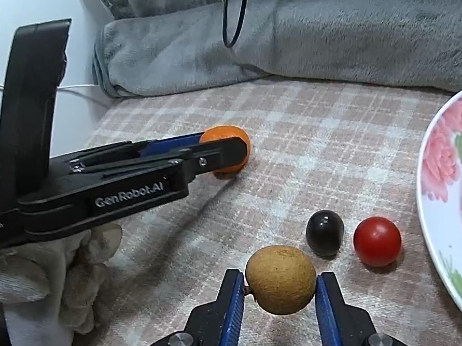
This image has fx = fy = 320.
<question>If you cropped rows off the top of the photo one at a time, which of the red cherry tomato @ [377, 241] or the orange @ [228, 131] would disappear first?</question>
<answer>the orange</answer>
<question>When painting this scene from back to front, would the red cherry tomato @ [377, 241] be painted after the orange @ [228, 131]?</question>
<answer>yes</answer>
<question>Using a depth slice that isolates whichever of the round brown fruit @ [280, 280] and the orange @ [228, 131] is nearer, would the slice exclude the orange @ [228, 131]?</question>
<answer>yes</answer>
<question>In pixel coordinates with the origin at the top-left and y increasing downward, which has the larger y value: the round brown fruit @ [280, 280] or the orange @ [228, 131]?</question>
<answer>the round brown fruit</answer>
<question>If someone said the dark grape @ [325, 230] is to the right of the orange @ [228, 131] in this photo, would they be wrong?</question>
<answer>no</answer>
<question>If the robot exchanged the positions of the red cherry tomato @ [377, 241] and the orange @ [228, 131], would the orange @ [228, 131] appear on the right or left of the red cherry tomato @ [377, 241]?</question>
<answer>right</answer>
